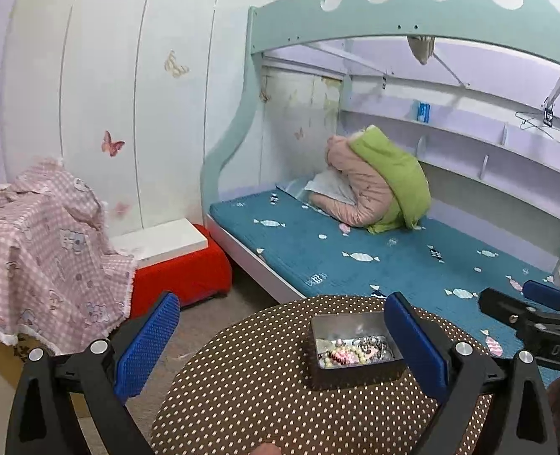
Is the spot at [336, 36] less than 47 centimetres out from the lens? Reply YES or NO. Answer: NO
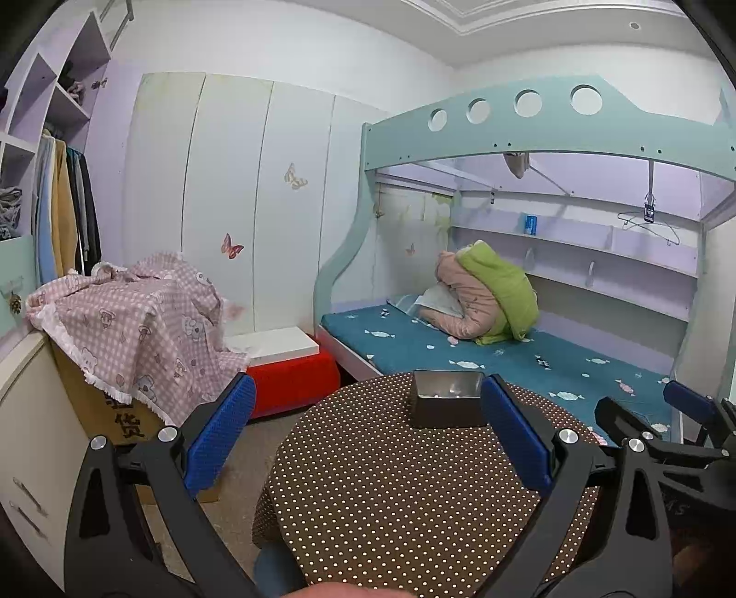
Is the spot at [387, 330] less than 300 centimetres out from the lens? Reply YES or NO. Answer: YES
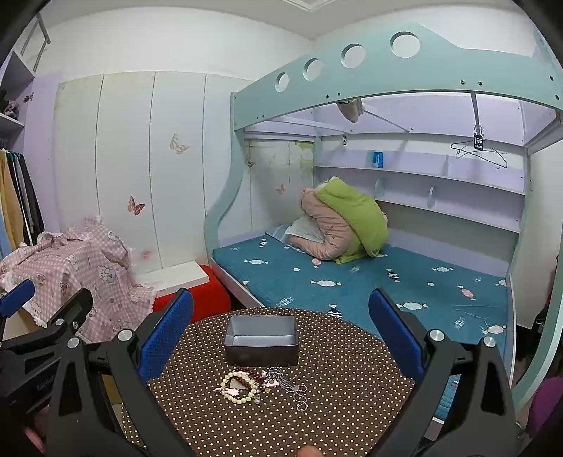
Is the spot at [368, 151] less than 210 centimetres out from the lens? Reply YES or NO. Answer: YES
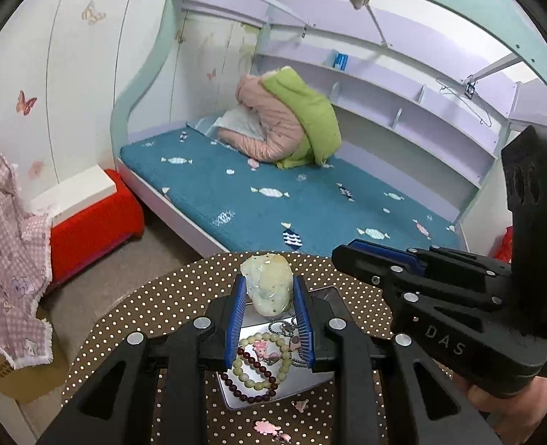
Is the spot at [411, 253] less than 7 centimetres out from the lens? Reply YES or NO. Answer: NO
